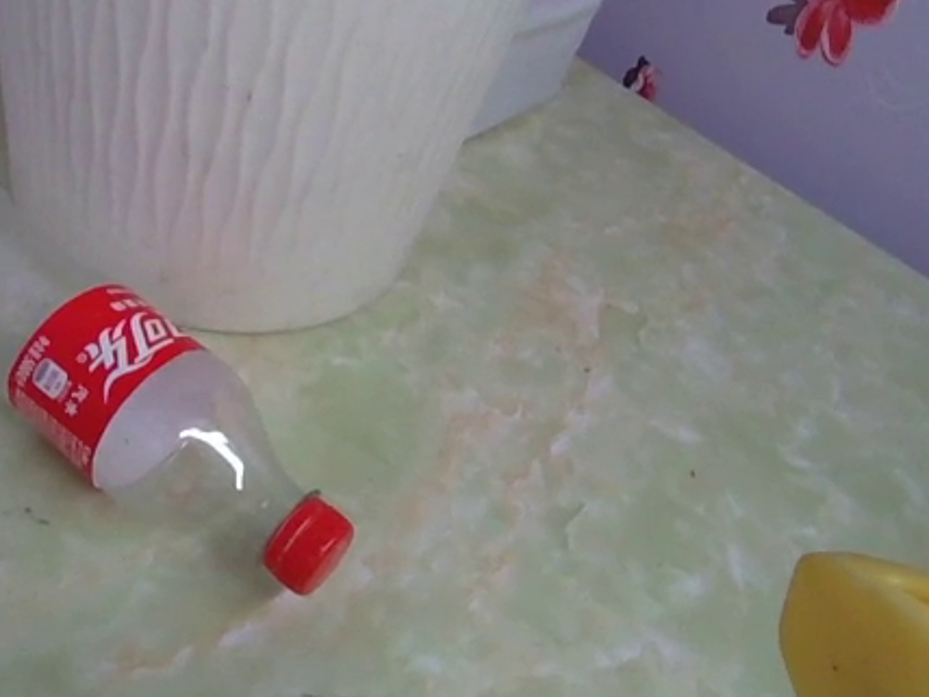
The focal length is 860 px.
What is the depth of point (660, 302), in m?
0.505
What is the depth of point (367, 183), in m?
0.365
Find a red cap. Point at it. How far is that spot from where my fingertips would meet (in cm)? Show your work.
Where the fingertips would meet: at (357, 542), depth ≈ 9.5 cm
Red cap: at (309, 541), depth ≈ 27.5 cm
Forward = object depth - fingertip depth = 27.5 - 9.5 = 18.0 cm
Right of the fingertips ≈ -1.3 cm
Down from the fingertips ≈ 5.6 cm
Total distance = sqrt(forward^2 + right^2 + down^2) = sqrt(18.0^2 + (-1.3)^2 + 5.6^2) = 18.9 cm
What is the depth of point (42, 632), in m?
0.276
